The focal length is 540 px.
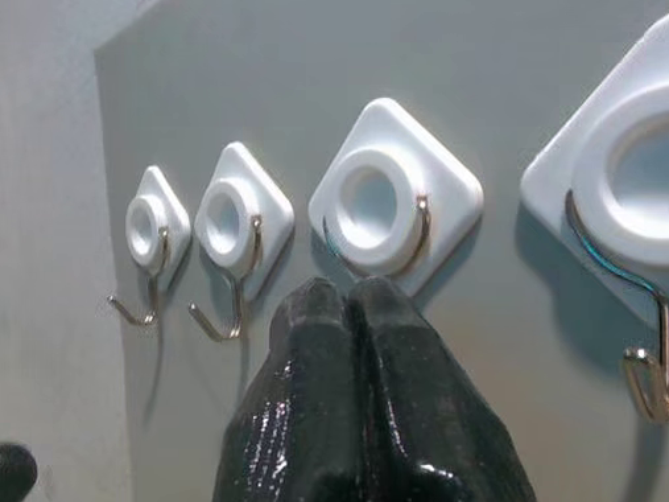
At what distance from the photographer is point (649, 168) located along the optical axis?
91 mm

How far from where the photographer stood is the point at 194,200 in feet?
0.638

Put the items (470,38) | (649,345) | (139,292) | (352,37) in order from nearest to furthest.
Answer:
(649,345), (470,38), (352,37), (139,292)

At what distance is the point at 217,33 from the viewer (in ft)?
0.591

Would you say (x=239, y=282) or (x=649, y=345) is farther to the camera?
(x=239, y=282)

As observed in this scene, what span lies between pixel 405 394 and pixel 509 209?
0.059 meters

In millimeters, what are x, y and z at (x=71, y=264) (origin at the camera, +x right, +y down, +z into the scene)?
(-154, 8, 303)

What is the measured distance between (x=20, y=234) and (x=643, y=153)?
1.335ft

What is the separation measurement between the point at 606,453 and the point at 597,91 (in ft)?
0.216

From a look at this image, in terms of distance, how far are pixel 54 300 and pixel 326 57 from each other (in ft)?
0.895

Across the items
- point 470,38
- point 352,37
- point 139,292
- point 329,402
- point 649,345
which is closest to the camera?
point 329,402

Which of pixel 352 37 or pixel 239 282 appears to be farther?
pixel 239 282

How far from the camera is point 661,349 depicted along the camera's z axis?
9.3cm

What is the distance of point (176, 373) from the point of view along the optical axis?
0.701 feet

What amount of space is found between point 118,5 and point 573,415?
0.242 metres

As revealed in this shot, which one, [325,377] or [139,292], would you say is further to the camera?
[139,292]

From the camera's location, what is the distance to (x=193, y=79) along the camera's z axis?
193 millimetres

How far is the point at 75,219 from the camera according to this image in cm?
29.5

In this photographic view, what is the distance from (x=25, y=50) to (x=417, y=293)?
0.339m

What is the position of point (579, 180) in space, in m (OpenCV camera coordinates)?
(0.044, -0.013, 0.098)

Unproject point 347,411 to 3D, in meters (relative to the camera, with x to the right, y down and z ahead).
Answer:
(0.002, 0.019, 0.063)

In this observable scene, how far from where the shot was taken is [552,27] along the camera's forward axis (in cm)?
10.3

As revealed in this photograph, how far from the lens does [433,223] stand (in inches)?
4.76
